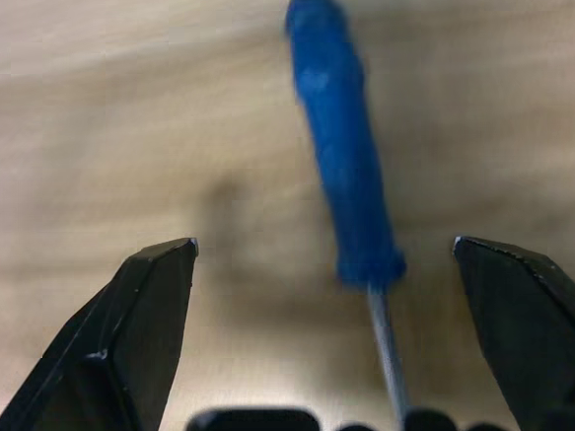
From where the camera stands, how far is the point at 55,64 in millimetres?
161

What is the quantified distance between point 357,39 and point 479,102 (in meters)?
0.044

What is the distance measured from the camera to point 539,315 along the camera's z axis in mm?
70

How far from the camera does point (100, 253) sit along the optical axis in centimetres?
13.8

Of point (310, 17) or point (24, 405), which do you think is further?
point (310, 17)

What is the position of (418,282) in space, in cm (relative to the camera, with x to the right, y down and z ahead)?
(3.7, 1.9, 10.8)

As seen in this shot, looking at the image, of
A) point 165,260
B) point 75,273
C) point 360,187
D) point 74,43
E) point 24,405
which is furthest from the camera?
point 74,43

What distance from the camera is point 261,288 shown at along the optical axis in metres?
0.119

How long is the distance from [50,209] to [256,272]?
86mm

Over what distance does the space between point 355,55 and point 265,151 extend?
0.132ft

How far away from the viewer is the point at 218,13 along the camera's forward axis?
143 mm

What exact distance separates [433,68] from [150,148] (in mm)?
99

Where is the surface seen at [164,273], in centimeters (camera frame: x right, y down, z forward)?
(-2.6, 1.2, 8.2)

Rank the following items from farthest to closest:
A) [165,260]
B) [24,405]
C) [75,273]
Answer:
[75,273] > [165,260] > [24,405]

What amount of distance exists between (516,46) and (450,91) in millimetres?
23

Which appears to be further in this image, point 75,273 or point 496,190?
point 75,273

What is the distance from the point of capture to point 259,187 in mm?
126

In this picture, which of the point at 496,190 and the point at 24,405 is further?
the point at 496,190

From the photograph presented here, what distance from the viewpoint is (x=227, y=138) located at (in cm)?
13.3

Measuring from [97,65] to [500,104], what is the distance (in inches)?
5.77

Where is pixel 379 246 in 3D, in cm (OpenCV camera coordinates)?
(2.4, 0.8, 10.1)

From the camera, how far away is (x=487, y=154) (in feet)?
0.368

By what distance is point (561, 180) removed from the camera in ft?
0.349
